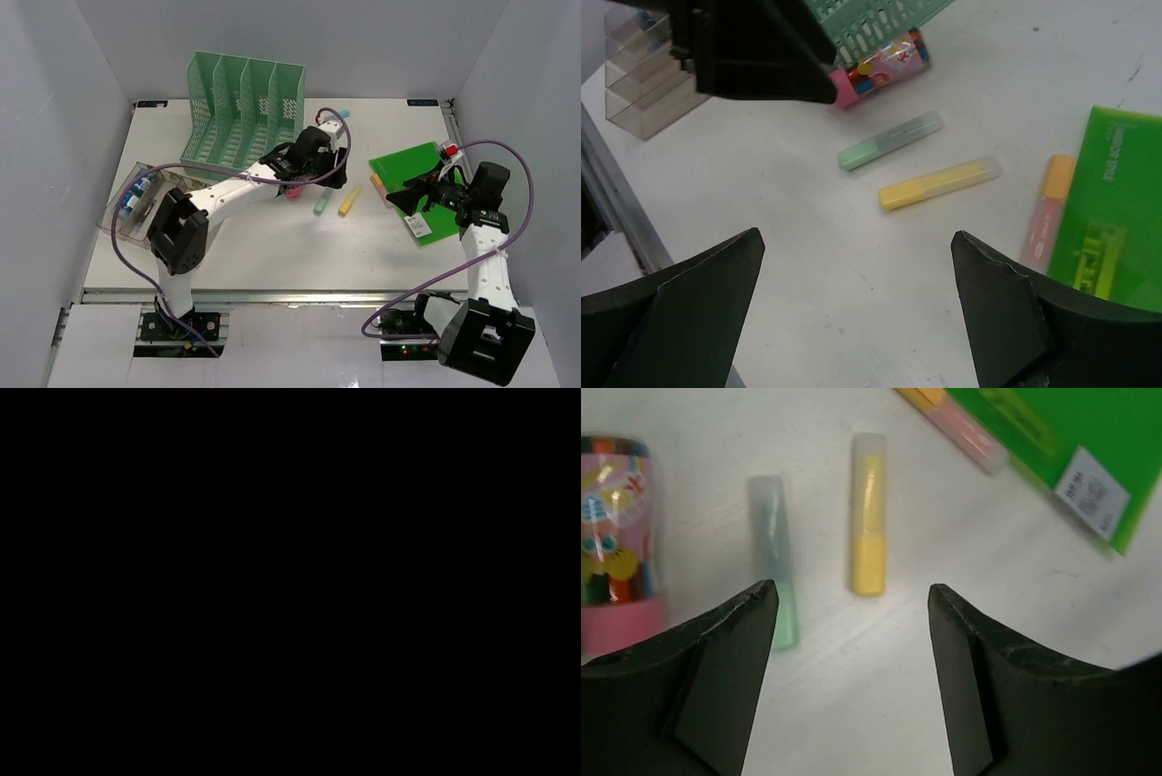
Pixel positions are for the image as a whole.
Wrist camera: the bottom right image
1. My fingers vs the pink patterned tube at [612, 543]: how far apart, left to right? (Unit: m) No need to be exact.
0.13 m left or so.
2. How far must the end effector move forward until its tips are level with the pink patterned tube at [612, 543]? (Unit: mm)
54 mm.
